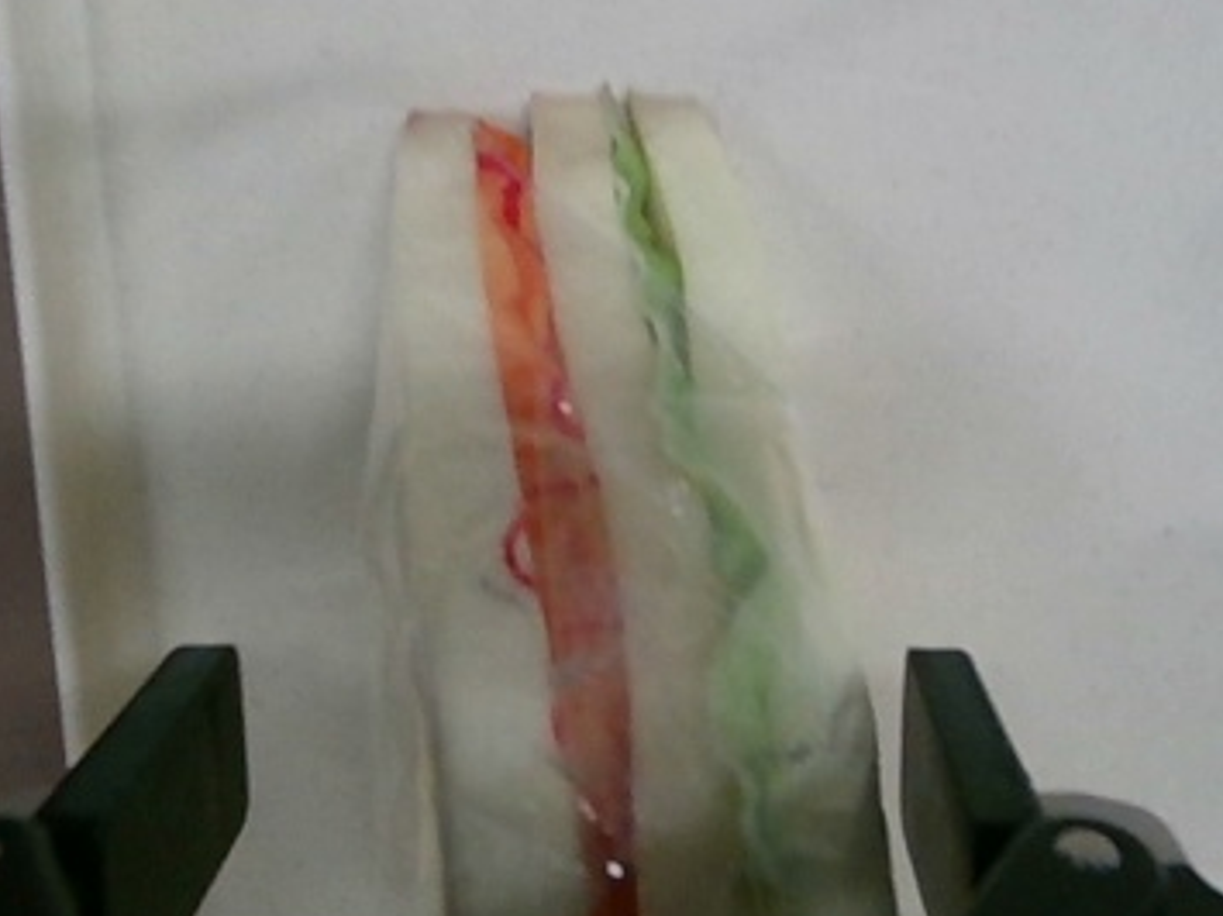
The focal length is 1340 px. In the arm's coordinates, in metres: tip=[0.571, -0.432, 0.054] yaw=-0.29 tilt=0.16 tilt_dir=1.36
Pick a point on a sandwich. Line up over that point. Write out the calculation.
Sandwich: at (621, 594)
Where the gripper would land: (582, 690)
Offset right in the picture ≈ 0.006 m
Offset up in the picture ≈ 0.016 m
Picture right, in the arm's axes = (cos(yaw), sin(yaw)) = (cos(-0.29), sin(-0.29)) = (0.958, -0.286)
Picture up, in the arm's axes = (-sin(yaw), cos(yaw)) = (0.286, 0.958)
Move = offset right × picture right + offset up × picture up = 0.006 × (0.958, -0.286) + 0.016 × (0.286, 0.958) = (0.010, 0.014) m
Goal = tip + move = (0.571, -0.432) + (0.010, 0.014) = (0.581, -0.418) m
Length of the move = √(0.010² + 0.014²) = 0.017 m
Lined up to begin with (within 0.02 m)? 0.017 < 0.02, so yes
